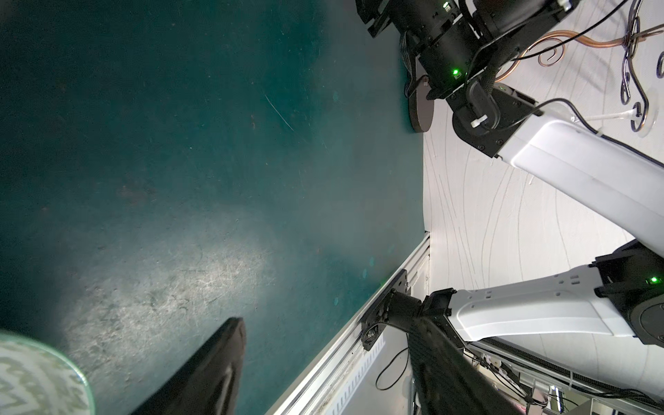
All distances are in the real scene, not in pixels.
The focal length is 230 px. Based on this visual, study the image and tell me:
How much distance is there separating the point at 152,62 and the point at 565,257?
80.2 cm

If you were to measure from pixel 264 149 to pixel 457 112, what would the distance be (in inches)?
8.26

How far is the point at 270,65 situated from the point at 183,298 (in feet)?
0.708

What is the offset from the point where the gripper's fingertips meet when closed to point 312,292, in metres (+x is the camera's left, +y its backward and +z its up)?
(0.022, -0.213, -0.063)

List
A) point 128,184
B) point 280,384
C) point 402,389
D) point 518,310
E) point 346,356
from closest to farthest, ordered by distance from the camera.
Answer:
1. point 128,184
2. point 280,384
3. point 518,310
4. point 346,356
5. point 402,389

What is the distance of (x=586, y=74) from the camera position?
0.455m

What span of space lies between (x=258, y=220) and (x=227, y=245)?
0.121ft

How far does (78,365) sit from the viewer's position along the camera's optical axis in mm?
144

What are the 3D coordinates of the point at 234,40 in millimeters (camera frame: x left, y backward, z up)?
(83, -204, 132)

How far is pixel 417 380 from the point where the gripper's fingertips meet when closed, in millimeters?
43

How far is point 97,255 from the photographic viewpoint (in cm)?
14.7

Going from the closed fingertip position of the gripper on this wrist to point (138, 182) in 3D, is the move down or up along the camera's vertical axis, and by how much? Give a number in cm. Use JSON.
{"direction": "up", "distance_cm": 6.2}

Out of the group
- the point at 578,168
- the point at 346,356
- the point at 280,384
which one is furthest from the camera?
the point at 346,356

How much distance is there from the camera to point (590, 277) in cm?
28.9

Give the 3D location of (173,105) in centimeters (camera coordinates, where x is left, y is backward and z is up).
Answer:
(11.5, -17.3, 6.7)

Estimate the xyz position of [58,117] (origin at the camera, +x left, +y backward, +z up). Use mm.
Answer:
(152, -131, 44)

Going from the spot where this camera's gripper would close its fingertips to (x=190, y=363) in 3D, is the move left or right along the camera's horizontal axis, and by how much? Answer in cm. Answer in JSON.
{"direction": "left", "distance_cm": 4.1}

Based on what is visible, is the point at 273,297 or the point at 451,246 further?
the point at 451,246

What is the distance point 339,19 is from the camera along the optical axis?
0.311 m

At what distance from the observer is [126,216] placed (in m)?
0.157

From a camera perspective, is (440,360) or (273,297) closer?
(440,360)

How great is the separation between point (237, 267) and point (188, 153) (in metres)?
0.105

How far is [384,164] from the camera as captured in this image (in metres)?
0.442

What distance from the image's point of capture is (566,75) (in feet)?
1.539

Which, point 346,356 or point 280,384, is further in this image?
point 346,356

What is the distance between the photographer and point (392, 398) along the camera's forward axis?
57.1 centimetres

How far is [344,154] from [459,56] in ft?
0.552
